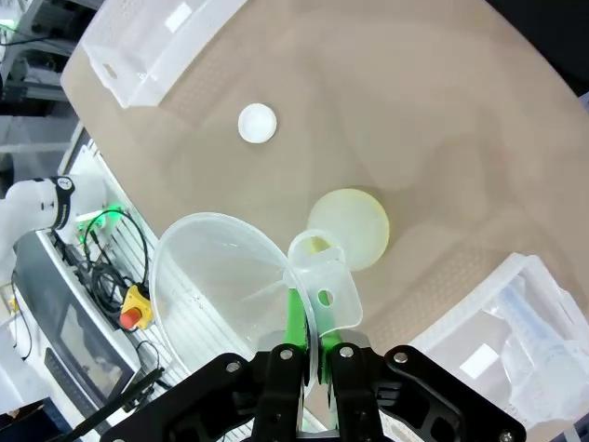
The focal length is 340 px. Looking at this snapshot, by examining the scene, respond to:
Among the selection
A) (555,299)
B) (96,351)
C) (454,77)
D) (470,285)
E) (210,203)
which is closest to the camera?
(555,299)

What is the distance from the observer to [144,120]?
514 mm

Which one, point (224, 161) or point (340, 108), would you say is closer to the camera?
point (340, 108)

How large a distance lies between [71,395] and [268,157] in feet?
3.578

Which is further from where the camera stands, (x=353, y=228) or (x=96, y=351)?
(x=96, y=351)

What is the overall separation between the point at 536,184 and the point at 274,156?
347 millimetres

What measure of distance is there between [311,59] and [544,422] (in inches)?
25.93

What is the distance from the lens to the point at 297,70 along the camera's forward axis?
0.421 m

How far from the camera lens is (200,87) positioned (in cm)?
47.1

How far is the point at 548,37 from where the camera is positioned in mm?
303

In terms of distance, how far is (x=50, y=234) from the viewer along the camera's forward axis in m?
0.801

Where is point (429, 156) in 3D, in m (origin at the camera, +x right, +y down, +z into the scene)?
(0.164, -0.078, 0.384)

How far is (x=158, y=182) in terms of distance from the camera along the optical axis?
20.39 inches

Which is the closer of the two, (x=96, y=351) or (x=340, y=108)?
(x=340, y=108)

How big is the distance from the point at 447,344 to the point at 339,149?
29.9cm

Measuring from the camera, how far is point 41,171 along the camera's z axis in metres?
1.990

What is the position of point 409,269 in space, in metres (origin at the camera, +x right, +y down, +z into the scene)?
(0.147, 0.061, 0.410)

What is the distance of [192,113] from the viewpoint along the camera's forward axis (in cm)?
48.1

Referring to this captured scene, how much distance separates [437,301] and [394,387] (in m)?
0.349

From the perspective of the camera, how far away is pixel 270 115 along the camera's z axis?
433 millimetres

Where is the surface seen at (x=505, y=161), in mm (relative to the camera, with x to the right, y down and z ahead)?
(259, -74, 353)

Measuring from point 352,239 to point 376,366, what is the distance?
0.319 metres

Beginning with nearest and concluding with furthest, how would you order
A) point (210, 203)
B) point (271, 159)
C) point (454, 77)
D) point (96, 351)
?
1. point (454, 77)
2. point (271, 159)
3. point (210, 203)
4. point (96, 351)
